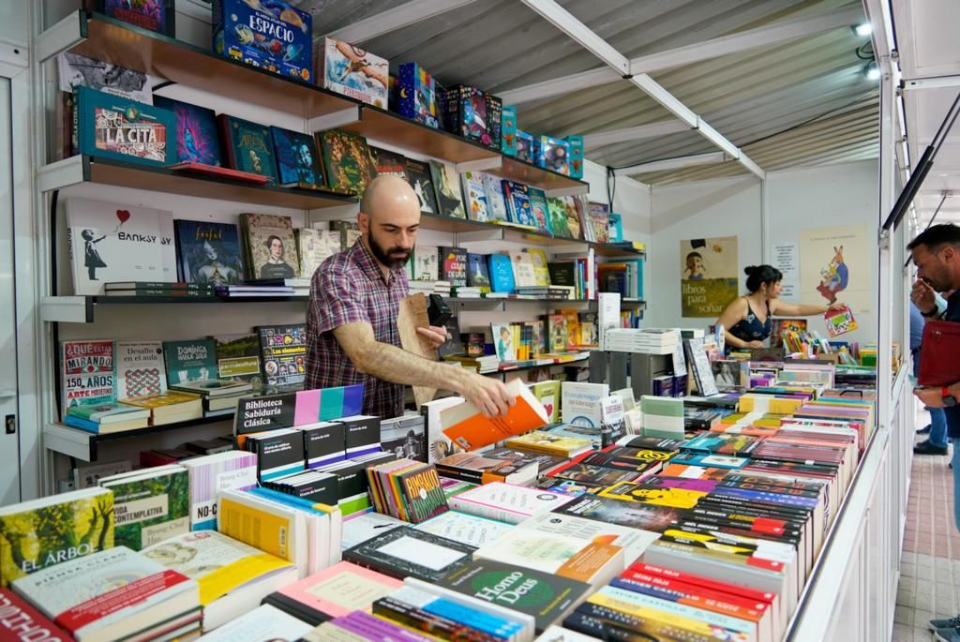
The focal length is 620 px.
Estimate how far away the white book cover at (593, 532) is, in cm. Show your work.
Edge pixels: (520, 523), (645, 551)
Physical size ≈ 26.3 cm
Size in the image = √((645 - 520)² + (551 - 523)²) = 128 px
Distance = focal length · physical size / size in the image = 620 · 26.3 / 128 = 127.4 cm
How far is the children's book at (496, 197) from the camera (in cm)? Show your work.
Edge pixels: (491, 174), (499, 221)
Physical size ≈ 35.2 cm
Size in the image = √((499 - 491)² + (221 - 174)²) = 48 px
Distance = focal length · physical size / size in the image = 620 · 35.2 / 48 = 454.7 cm
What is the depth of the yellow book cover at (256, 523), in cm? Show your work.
Edge pixels: (218, 508), (294, 535)
Physical size ≈ 15.3 cm
Size in the image = √((294 - 218)² + (535 - 508)²) = 81 px
Distance = focal length · physical size / size in the image = 620 · 15.3 / 81 = 117.1 cm
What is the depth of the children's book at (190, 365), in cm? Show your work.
Edge pixels: (165, 364), (216, 357)
Physical size ≈ 23.4 cm
Size in the image = √((216 - 165)² + (364 - 357)²) = 51 px
Distance = focal length · physical size / size in the image = 620 · 23.4 / 51 = 284.5 cm
